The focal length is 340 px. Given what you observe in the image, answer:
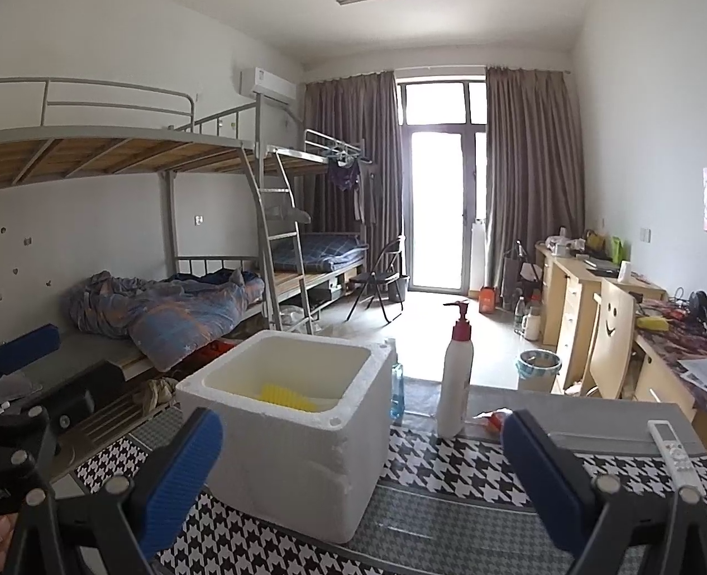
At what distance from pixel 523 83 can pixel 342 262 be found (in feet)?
9.594

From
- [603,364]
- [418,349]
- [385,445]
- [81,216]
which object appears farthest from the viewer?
[418,349]

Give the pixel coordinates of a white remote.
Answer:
[671,449]

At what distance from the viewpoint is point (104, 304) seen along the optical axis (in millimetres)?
1582

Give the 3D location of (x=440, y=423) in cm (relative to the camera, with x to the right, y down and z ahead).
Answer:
(12.2, 18.9, 44.1)

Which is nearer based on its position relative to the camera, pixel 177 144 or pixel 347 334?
pixel 177 144

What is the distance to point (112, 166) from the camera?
5.838 ft

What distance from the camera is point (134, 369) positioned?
1.314 metres

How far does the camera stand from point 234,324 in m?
1.704

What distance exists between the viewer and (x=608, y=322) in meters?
0.990

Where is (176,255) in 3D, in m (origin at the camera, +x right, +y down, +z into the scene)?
(-1.468, -0.290, 2.579)

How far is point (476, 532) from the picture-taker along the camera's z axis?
276mm

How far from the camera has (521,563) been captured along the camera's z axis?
223 millimetres

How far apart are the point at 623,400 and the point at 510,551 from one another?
41.5 centimetres

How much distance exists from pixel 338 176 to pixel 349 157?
0.262 metres

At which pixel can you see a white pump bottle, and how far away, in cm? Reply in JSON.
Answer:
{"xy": [455, 374], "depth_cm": 42.3}

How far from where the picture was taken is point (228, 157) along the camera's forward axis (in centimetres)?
222.7

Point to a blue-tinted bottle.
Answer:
[397, 389]

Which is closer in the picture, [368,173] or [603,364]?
[603,364]

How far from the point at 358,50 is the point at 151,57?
8.317 ft
